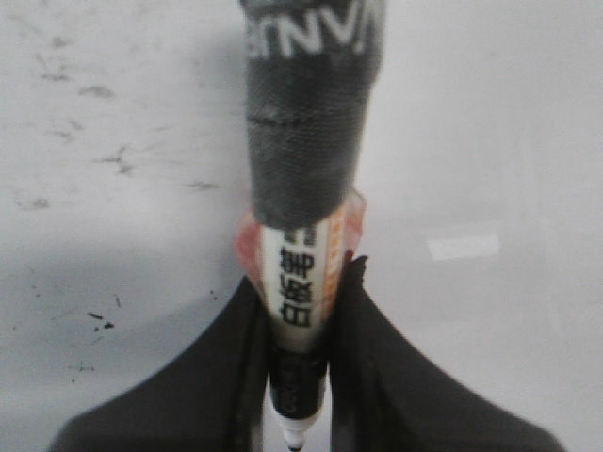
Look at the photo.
What's the distance to the spot at (x=198, y=238) from the camera position?
A: 11.8 cm
B: 6.4 cm
C: 3.4 cm
D: 21.9 cm
-> A
What's the camera depth reading for the spot at (x=181, y=311)?
A: 46.6 cm
B: 13.0 cm
C: 24.6 cm
D: 6.9 cm
-> B
What distance separates the spot at (x=314, y=75) from the camera?
A: 3.0 cm
B: 6.2 cm
-> B
Estimate the camera's range to the spot at (x=469, y=126).
A: 10.7 cm
B: 17.6 cm
-> A
Please determine how far apart the spot at (x=469, y=126) and the spot at (x=181, y=311) are.
A: 9.0 cm
B: 13.6 cm
-> A
